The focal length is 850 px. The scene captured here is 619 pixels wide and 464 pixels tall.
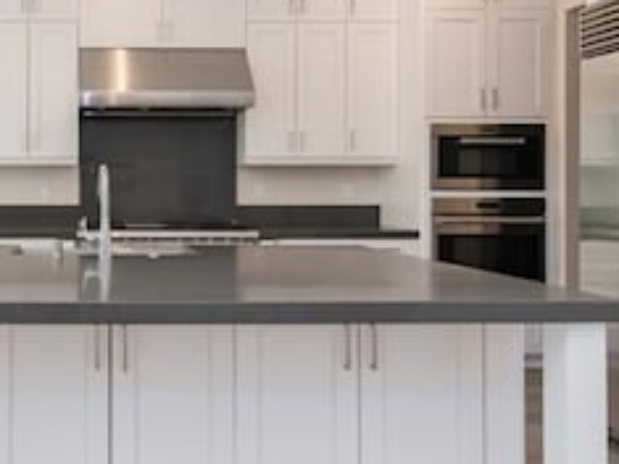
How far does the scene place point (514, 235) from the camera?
544 centimetres

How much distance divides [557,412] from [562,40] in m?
3.81

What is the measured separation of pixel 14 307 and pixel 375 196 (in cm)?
441

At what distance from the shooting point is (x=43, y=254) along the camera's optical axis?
9.38ft

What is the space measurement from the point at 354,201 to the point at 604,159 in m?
2.13

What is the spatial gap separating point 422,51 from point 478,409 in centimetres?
328

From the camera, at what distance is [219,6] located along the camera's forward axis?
5.32 meters

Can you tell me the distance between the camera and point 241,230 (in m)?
5.22

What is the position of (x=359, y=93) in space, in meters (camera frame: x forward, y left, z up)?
(5.55, -0.28, 0.87)

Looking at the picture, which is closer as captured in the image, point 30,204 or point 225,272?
point 225,272

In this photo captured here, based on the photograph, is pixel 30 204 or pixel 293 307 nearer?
pixel 293 307

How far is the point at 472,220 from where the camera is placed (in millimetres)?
5381

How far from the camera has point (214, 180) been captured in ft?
18.5

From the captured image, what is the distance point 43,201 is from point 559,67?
127 inches

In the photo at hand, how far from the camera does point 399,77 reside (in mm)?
5594

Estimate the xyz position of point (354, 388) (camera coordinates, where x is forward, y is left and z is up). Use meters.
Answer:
(2.36, -0.10, -0.41)

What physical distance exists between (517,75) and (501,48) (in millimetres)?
180

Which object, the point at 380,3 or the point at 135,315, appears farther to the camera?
the point at 380,3

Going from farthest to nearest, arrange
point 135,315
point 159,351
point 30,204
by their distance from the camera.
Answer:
point 30,204 > point 159,351 > point 135,315

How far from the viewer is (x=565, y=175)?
216 inches

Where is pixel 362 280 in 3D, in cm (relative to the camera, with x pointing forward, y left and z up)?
(219, -11, -12)

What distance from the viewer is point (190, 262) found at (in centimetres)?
260

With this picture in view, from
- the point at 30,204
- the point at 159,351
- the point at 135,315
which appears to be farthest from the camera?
the point at 30,204
